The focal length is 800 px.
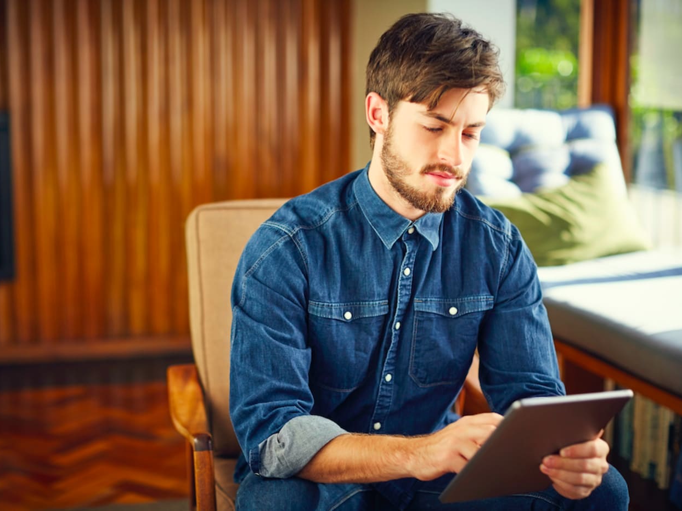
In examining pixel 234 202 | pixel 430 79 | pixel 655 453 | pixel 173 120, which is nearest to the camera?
pixel 430 79

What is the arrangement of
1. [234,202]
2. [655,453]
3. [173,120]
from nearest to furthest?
[234,202], [655,453], [173,120]

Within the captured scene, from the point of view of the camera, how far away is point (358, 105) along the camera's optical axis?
4069 mm

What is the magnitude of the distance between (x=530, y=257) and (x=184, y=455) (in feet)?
5.83

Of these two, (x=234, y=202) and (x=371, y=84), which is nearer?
(x=371, y=84)

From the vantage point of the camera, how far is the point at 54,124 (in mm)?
3776

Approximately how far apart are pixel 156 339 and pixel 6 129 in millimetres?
1231

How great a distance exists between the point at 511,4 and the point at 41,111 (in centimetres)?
219

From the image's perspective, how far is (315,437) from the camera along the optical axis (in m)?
1.20

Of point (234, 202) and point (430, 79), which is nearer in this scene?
point (430, 79)

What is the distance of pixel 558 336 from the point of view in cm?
238

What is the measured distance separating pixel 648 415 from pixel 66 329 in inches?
107

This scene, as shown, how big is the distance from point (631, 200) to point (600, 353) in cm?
140

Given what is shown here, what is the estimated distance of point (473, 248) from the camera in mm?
1461

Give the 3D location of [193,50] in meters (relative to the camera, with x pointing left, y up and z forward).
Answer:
(0.71, 1.00, 3.86)

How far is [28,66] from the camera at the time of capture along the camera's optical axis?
3.70 metres

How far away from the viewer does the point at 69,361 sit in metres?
3.89

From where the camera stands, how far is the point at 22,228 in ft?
12.5

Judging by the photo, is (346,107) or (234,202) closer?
(234,202)

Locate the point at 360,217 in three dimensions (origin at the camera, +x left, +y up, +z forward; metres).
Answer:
(-0.04, 0.07, 1.44)

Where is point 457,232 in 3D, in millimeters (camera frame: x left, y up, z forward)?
(-214, 42, 1474)

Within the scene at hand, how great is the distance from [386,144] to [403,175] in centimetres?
6

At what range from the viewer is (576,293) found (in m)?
2.35
